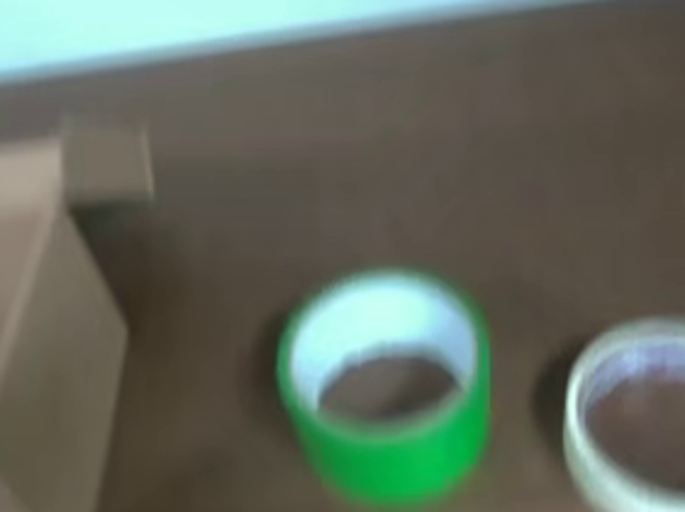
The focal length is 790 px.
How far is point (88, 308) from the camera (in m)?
0.38
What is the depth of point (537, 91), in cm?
52.9
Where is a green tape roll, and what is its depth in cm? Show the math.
Position in the image: (391, 313)
Endpoints: (383, 271), (383, 503)
Size in pixels = 503 - 271 = 232 px
Physical size ≈ 10.1 cm
Depth = focal length · physical size / size in pixels = 790 · 10.1 / 232 = 34.4 cm
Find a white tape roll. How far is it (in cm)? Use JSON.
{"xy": [661, 349], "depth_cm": 36.4}
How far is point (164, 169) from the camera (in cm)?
52.1
